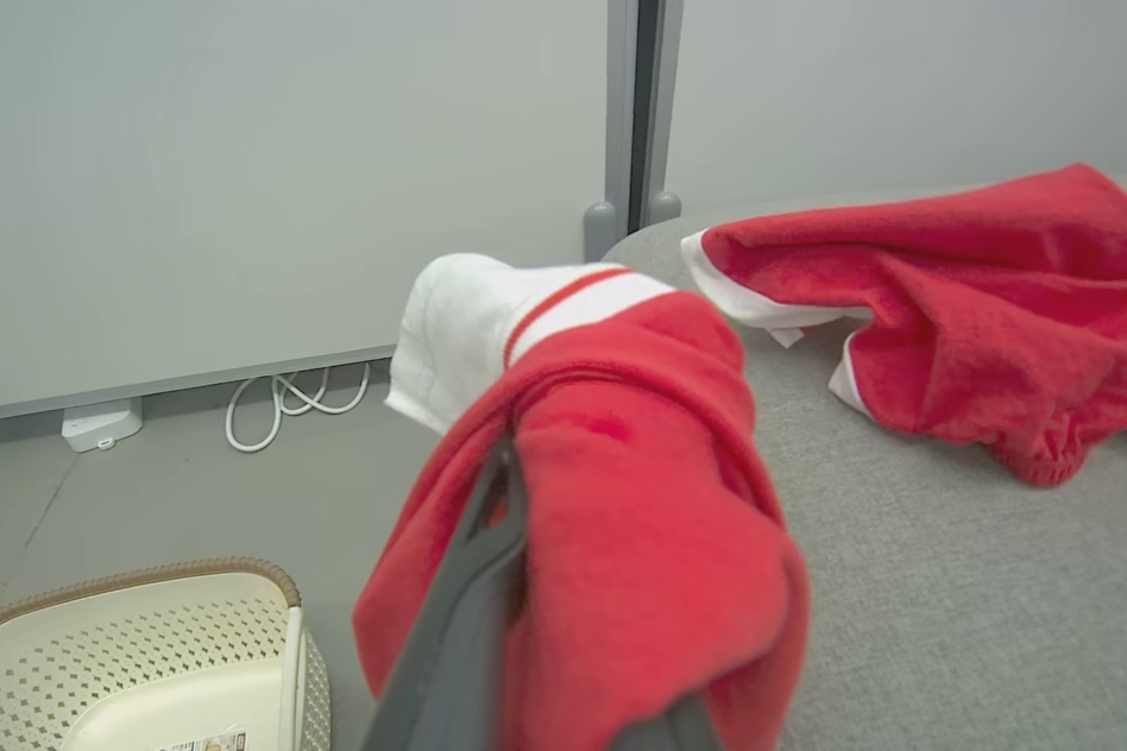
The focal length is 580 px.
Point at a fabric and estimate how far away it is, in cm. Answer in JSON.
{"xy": [1066, 328], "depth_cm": 18.3}
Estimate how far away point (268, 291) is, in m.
0.68
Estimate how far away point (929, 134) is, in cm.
66.6
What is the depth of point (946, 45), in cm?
59.5
